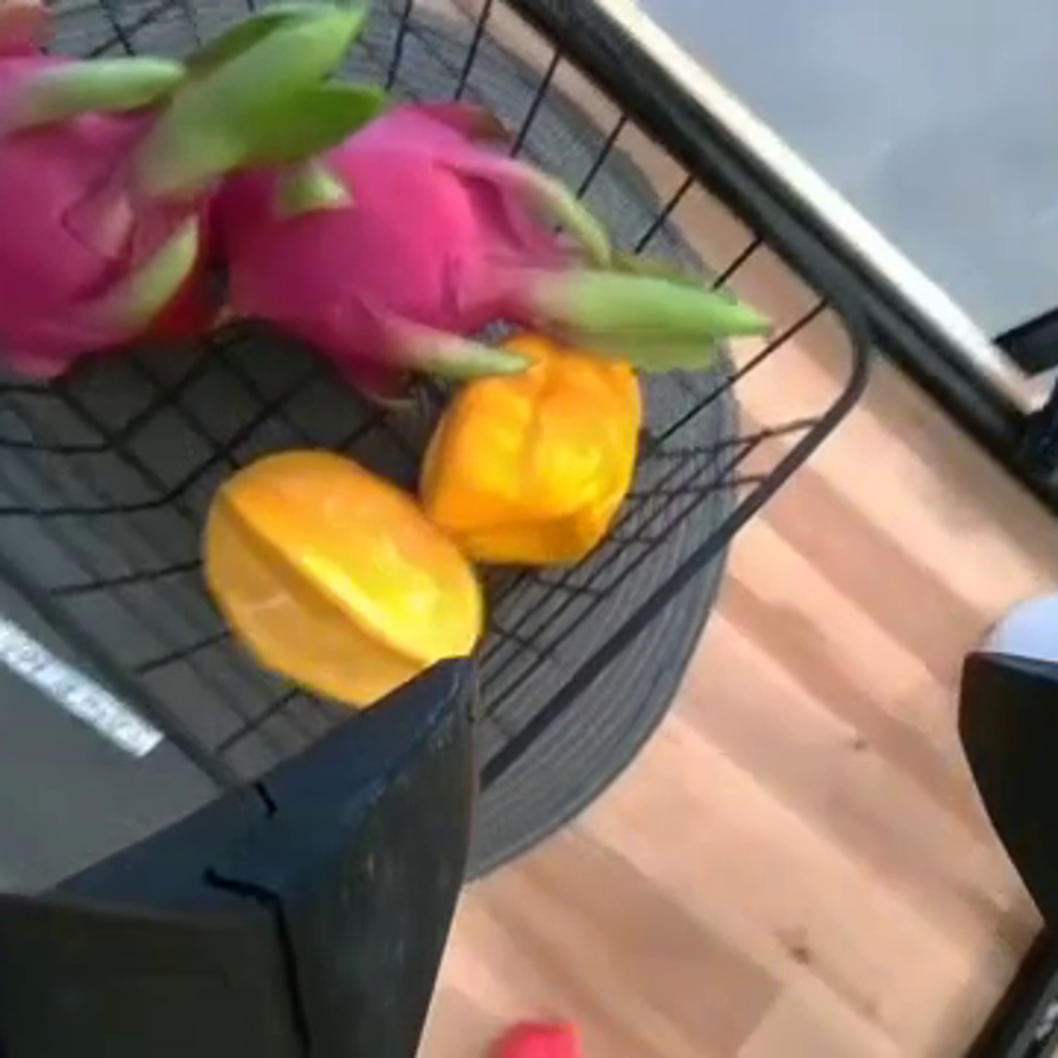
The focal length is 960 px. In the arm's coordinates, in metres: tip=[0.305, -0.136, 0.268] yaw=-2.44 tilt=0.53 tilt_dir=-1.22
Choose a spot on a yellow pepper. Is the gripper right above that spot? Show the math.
Yellow pepper: pixel (524, 480)
Spot straight below the gripper: (525, 671)
Error right in the picture ≈ -0.008 m
Error up in the picture ≈ 0.065 m
Picture right, in the arm's axes = (cos(yaw), sin(yaw)) = (cos(-2.44), sin(-2.44)) = (-0.764, -0.645)
Picture up, in the arm's axes = (-sin(yaw), cos(yaw)) = (0.645, -0.764)
Move = error right × picture right + error up × picture up = -0.008 × (-0.764, -0.645) + 0.065 × (0.645, -0.764) = (0.048, -0.045) m
New position = tip + move = (0.305, -0.136) + (0.048, -0.045) = (0.353, -0.181) m
Length of the move = √(0.048² + (-0.045)²) = 0.066 m
Lined up (within 0.02 m)? 0.066 ≥ 0.02, so no
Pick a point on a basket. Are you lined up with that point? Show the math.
Basket: pixel (69, 468)
Spot straight below the gripper: (525, 671)
Error right in the picture ≈ -0.171 m
Error up in the picture ≈ 0.072 m
Picture right, in the arm's axes = (cos(yaw), sin(yaw)) = (cos(-2.44), sin(-2.44)) = (-0.764, -0.645)
Picture up, in the arm's axes = (-sin(yaw), cos(yaw)) = (0.645, -0.764)
Move = error right × picture right + error up × picture up = -0.171 × (-0.764, -0.645) + 0.072 × (0.645, -0.764) = (0.177, 0.055) m
New position = tip + move = (0.305, -0.136) + (0.177, 0.055) = (0.482, -0.081) m
Length of the move = √(0.177² + 0.055²) = 0.185 m
Lined up (within 0.02 m)? 0.185 ≥ 0.02, so no
